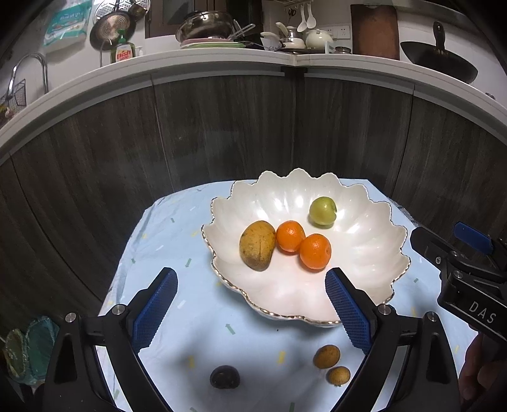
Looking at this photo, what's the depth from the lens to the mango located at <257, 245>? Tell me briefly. Approximately 253mm.
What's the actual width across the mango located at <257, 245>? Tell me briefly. Around 48mm, I'd say.
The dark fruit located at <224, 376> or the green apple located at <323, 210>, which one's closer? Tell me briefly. The dark fruit, it seems.
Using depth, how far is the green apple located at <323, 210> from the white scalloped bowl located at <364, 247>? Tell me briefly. Approximately 91mm.
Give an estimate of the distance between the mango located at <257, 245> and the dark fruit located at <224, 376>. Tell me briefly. ~166mm
